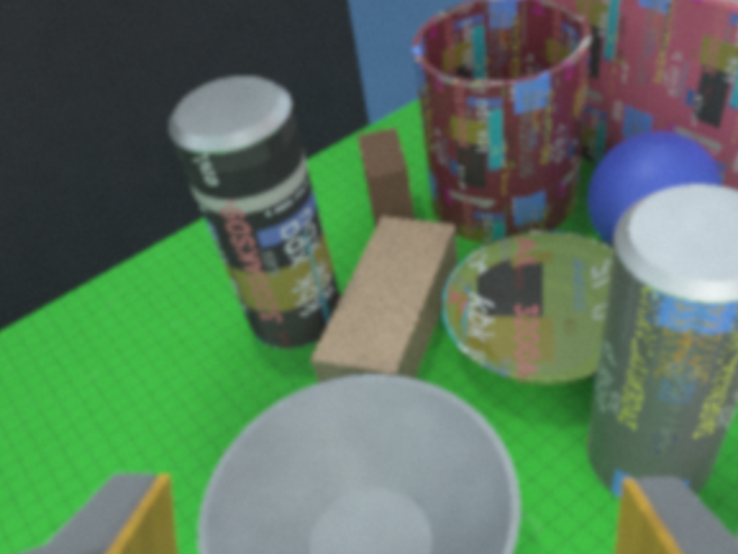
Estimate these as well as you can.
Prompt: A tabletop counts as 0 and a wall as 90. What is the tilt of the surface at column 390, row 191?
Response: 90°

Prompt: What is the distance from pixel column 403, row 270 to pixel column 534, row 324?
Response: 7.3 centimeters

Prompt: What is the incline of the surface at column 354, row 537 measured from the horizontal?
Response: 0°

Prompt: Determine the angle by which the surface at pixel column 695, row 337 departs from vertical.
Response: 0°

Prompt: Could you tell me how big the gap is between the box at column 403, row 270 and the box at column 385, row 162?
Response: 0.6 centimeters

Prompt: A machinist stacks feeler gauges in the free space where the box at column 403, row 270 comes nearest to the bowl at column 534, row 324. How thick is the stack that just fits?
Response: 0.7 centimeters

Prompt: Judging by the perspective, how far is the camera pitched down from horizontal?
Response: 44°

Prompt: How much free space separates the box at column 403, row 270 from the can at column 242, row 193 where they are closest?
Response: 0.9 centimeters

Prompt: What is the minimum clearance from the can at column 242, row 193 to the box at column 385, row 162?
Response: 4.0 centimeters

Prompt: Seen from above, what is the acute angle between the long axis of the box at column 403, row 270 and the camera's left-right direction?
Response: 70°

